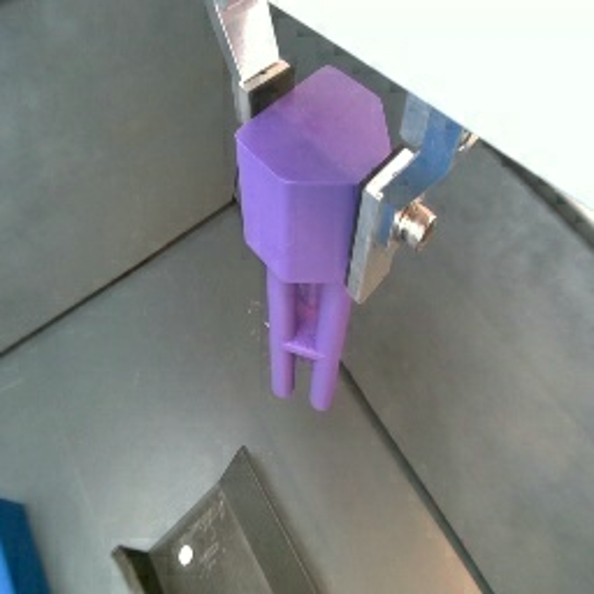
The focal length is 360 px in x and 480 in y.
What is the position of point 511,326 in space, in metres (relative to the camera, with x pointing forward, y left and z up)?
(0.297, -0.183, -0.016)

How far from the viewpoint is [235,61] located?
0.13 metres

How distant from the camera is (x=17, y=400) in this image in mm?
350

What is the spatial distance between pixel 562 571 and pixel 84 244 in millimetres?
483

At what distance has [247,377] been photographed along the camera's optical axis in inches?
14.69

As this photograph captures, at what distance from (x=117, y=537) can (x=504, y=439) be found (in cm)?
33.5

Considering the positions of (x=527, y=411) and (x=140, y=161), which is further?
(x=140, y=161)

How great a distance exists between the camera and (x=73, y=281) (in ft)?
1.25

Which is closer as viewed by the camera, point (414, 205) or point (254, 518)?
point (414, 205)

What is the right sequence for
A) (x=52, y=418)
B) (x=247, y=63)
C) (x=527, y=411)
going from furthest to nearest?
(x=52, y=418), (x=527, y=411), (x=247, y=63)

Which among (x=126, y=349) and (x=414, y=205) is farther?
(x=126, y=349)

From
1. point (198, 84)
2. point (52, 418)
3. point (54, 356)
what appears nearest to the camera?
point (52, 418)

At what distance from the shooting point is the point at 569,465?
0.913ft

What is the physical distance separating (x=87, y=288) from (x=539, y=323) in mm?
430

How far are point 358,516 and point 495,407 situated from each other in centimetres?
13.9

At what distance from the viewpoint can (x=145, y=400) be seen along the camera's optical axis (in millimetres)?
358

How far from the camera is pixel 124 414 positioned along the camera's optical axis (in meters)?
0.35

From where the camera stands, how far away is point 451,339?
320 mm

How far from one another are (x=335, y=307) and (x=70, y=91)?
1.091 feet

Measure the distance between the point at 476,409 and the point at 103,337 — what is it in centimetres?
36.6

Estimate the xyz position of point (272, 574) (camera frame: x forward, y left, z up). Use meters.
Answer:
(0.296, 0.014, -0.169)

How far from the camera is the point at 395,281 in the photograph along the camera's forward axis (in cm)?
34.6

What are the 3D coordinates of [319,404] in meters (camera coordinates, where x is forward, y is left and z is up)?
(0.235, -0.019, -0.051)
